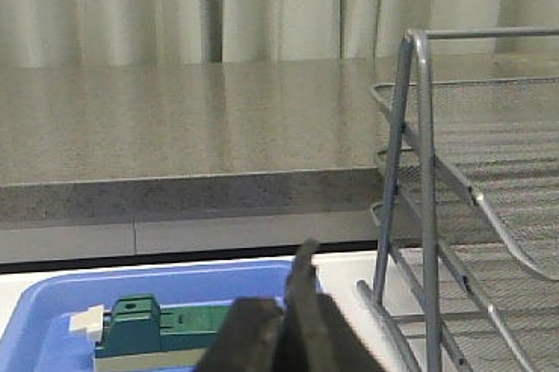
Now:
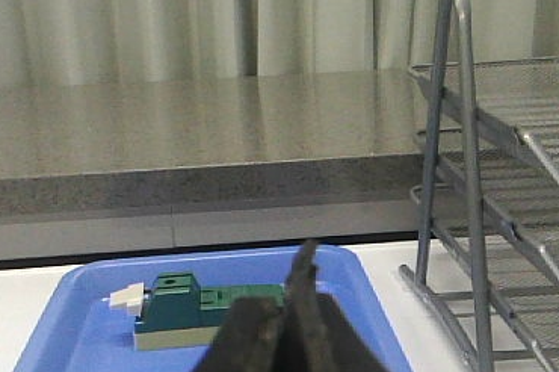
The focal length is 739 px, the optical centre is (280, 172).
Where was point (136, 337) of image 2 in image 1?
[96, 363]
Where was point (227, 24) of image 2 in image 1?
[192, 11]
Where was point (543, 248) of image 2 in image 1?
[492, 308]
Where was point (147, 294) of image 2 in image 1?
[107, 317]
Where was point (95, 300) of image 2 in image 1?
[56, 316]
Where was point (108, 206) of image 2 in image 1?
[68, 215]
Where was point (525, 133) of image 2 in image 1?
[478, 194]
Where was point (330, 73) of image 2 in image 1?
[295, 62]
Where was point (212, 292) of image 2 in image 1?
[173, 316]
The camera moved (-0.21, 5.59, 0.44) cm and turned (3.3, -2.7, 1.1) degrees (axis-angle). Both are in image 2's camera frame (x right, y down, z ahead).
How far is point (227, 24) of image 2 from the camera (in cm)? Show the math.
Match in image 1: (192, 11)
Lens distortion: small
Corrected for the turn = (192, 11) rotated by (-3.3, 2.7, -1.1) degrees = (225, 57)
Parallax in y = 57 − 24 = 33 px
Pixels from centre = 57 − 172 = -115 px
Depth = (focal length × move down − pixels from centre × move ahead) / parallax = (739 × 5.59 − (-115) × 0.44) / 33 = (4131.01 − (-50.6)) / 33 = 4181.61 / 33 = 126.7 cm
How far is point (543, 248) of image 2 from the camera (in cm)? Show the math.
Match in image 1: (492, 308)
Lens distortion: small
Corrected for the turn = (492, 308) rotated by (-3.3, 2.7, -1.1) degrees = (536, 350)
Parallax in y = 350 − 248 = 102 px
Pixels from centre = 350 − 172 = 178 px
Depth = (focal length × move down − pixels from centre × move ahead) / parallax = (739 × 5.59 − 178 × 0.44) / 102 = (4131.01 − 78.32) / 102 = 4052.69 / 102 = 39.7 cm
